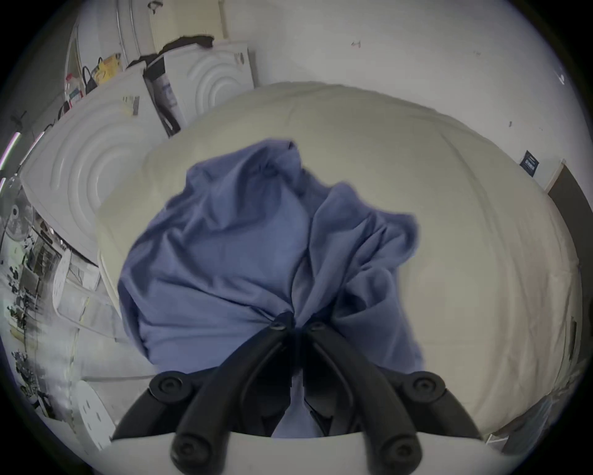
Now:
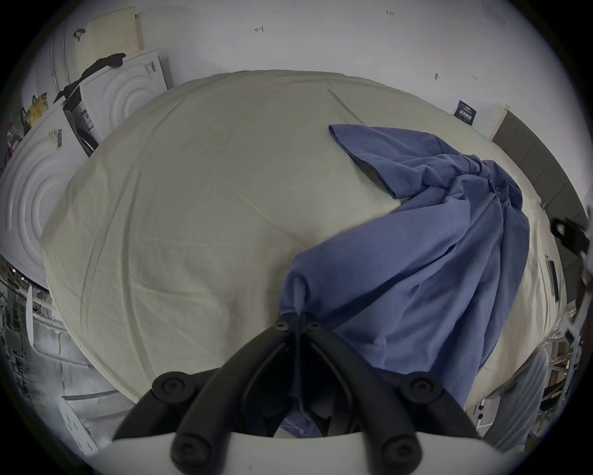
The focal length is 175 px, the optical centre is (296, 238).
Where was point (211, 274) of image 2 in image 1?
[430, 320]
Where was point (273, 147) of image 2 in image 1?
[441, 203]
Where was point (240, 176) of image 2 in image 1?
[430, 230]
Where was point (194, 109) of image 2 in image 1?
[324, 120]
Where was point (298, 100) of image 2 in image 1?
[429, 143]
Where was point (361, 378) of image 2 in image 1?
on the gripper
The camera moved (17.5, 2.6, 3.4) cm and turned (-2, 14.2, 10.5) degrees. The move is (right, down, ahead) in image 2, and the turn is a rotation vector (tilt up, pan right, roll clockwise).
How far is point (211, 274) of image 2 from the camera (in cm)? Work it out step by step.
Same point in image 1: (430, 320)
Lens distortion: too large to triangulate
Depth: about 12.6 cm
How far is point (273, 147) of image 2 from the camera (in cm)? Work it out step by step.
Same point in image 1: (441, 203)
Lens distortion: too large to triangulate
Depth: about 20.6 cm
